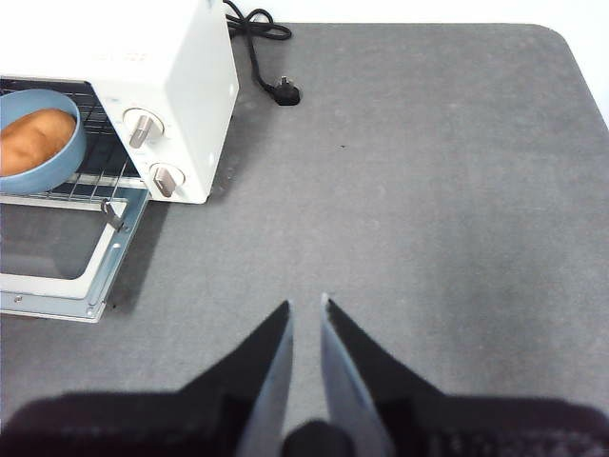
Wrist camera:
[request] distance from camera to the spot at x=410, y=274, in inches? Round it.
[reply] 19 in
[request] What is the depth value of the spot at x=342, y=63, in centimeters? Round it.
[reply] 69 cm
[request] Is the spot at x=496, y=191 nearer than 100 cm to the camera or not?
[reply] yep
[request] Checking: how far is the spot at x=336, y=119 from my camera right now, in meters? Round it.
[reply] 0.62 m
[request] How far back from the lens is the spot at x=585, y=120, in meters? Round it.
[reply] 0.61 m
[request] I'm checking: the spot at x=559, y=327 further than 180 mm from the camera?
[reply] yep
